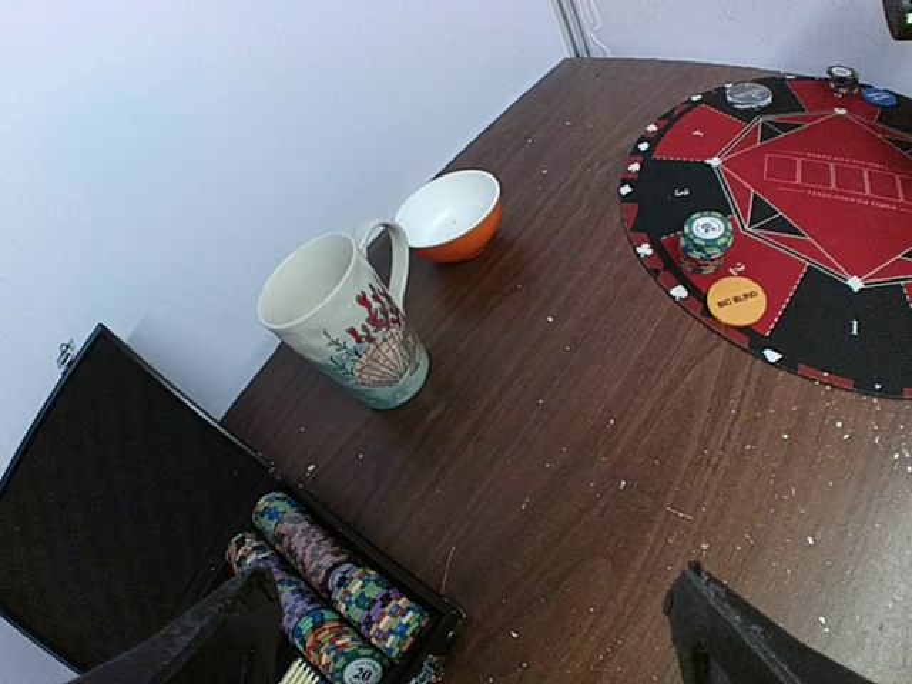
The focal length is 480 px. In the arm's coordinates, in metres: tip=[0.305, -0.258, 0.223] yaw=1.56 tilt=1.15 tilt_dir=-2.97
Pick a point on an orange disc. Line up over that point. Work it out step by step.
Orange disc: pixel (736, 299)
Spot straight below the gripper: (609, 645)
Error right in the picture: about 0.139 m
Error up in the picture: about 0.229 m
Picture right, in the arm's axes = (cos(yaw), sin(yaw)) = (cos(1.56), sin(1.56)) = (0.011, 1.000)
Picture up, in the arm's axes = (-sin(yaw), cos(yaw)) = (-1.000, 0.011)
Move = error right * picture right + error up * picture up = 0.139 * (0.011, 1.000) + 0.229 * (-1.000, 0.011) = (-0.227, 0.142) m
Target = tip + move = (0.305, -0.258) + (-0.227, 0.142) = (0.078, -0.116) m
Length of the move = sqrt((-0.227)^2 + 0.142^2) = 0.268 m
Lined up before moving (within 0.02 m)? 0.268 >= 0.02, so no
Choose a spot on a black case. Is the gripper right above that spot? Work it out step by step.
Black case: pixel (128, 490)
Spot straight below the gripper: (609, 645)
Error right in the picture: about -0.357 m
Error up in the picture: about 0.094 m
Picture right, in the arm's axes = (cos(yaw), sin(yaw)) = (cos(1.56), sin(1.56)) = (0.011, 1.000)
Picture up, in the arm's axes = (-sin(yaw), cos(yaw)) = (-1.000, 0.011)
Move = error right * picture right + error up * picture up = -0.357 * (0.011, 1.000) + 0.094 * (-1.000, 0.011) = (-0.098, -0.356) m
Target = tip + move = (0.305, -0.258) + (-0.098, -0.356) = (0.207, -0.614) m
Length of the move = sqrt((-0.098)^2 + (-0.356)^2) = 0.369 m
Lined up (within 0.02 m)? 0.369 >= 0.02, so no
